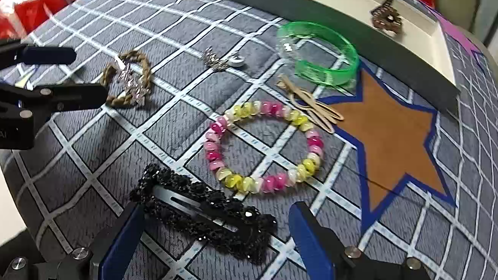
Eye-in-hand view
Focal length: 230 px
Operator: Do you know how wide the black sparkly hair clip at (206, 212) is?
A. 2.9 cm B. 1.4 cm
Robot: A. 2.9 cm
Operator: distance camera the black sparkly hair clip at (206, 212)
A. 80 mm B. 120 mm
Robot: B. 120 mm
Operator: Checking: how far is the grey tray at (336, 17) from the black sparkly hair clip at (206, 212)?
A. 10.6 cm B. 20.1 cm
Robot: B. 20.1 cm
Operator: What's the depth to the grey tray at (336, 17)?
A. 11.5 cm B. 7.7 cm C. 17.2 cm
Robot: C. 17.2 cm
